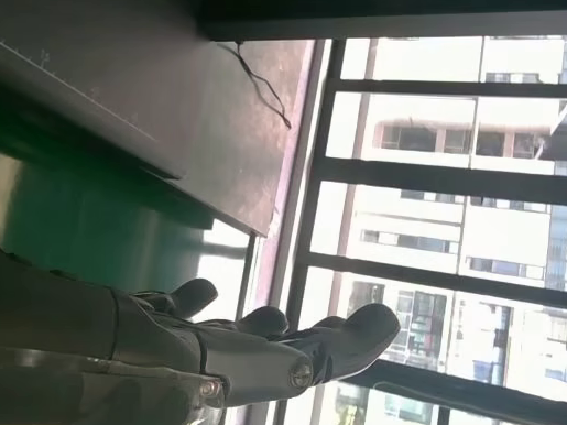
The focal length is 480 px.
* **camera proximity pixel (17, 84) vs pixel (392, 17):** pixel (17, 84)
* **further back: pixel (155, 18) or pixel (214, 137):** pixel (214, 137)
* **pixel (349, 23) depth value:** 408 millimetres
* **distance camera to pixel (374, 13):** 394 millimetres
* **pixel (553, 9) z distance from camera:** 356 millimetres
